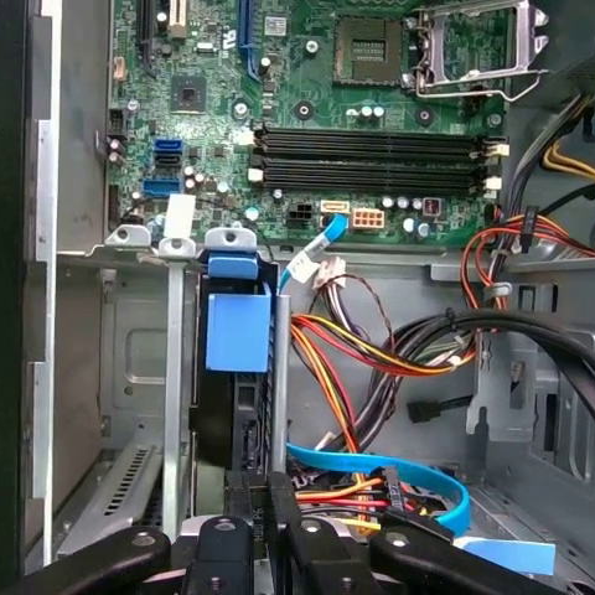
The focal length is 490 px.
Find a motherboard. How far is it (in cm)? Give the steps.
Pixel: (274, 110)
Edge pixels: (109, 118), (501, 124)
Apparent size = √((501 − 109)² + (124 − 118)²) = 392 px
Actual size ≈ 24.1 cm
Depth = focal length × actual size ÷ apparent size = 490 × 24.1 ÷ 392 = 30.1 cm
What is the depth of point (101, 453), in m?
0.303
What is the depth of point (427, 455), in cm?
32.5
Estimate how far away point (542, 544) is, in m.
0.122
